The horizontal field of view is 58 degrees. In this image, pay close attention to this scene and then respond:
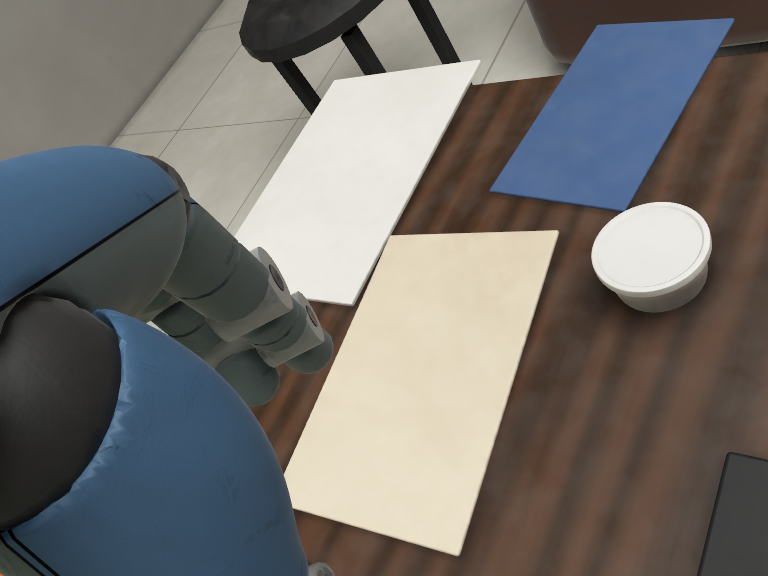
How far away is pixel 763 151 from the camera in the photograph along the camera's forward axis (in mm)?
695

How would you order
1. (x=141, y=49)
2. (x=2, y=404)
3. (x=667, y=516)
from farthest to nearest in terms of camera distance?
1. (x=141, y=49)
2. (x=667, y=516)
3. (x=2, y=404)

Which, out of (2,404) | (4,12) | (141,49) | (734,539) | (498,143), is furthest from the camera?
(141,49)

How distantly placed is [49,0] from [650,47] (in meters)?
2.278

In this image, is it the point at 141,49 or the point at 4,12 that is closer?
the point at 4,12

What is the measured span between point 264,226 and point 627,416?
0.630 meters

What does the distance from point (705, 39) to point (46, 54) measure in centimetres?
230.5

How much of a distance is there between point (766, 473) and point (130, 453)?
52.5 centimetres

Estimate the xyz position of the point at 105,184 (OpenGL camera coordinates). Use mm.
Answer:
(-60, 22, -150)

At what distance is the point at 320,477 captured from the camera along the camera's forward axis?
2.372 ft

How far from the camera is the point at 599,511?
0.568 metres

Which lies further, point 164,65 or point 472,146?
point 164,65

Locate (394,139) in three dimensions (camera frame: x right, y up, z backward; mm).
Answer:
(15, 217, -1016)

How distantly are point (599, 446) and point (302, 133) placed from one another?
75.8cm

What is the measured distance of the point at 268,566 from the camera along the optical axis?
131 mm

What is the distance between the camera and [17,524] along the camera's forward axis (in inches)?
4.21

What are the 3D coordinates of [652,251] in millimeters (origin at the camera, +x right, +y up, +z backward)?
(244, 33, -632)

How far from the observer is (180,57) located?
2.830m

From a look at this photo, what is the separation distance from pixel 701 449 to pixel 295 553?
0.503 m

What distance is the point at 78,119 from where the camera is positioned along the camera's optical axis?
254.1 cm

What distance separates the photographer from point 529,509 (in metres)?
0.599

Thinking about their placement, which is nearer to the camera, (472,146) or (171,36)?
(472,146)

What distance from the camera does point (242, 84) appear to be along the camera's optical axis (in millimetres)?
2369
